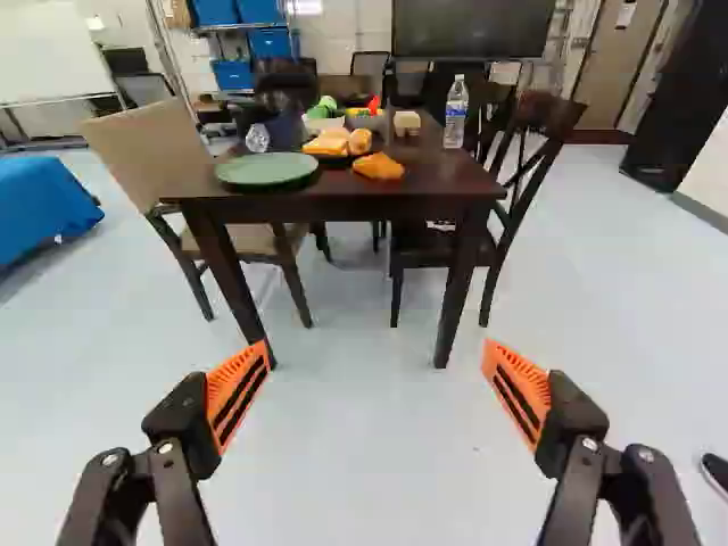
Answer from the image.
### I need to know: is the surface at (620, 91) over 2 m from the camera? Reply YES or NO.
YES

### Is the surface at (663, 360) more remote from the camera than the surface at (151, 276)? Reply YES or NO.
NO

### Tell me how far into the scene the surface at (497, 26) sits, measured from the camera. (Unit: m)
2.77 m

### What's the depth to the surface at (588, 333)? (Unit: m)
1.19 m

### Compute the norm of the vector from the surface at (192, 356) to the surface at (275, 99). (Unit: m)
2.92 m

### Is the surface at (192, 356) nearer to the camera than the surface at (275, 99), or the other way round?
The surface at (192, 356)

